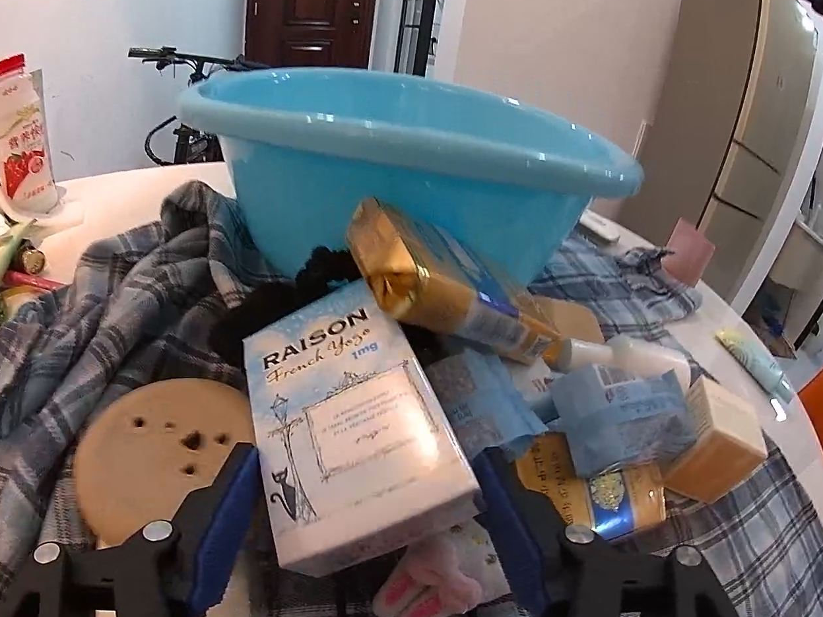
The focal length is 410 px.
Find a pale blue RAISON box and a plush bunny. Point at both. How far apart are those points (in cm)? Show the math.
Pale blue RAISON box: pixel (354, 428), depth ~ 10.9 cm
Plush bunny: pixel (433, 586), depth ~ 11.4 cm
Gap across the image ~ 6.2 cm
Depth gap = 11.4 - 10.9 = 0.5 cm
Total distance = sqrt(gap across the image**2 + depth gap**2) = sqrt(6.2**2 + 0.5**2) = 6.2 cm
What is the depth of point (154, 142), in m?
1.444
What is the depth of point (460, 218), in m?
0.160
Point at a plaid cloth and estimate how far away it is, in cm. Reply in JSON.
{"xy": [57, 362], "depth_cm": 15.4}
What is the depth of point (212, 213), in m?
0.223
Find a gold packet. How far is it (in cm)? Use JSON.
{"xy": [433, 283], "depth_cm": 12.0}
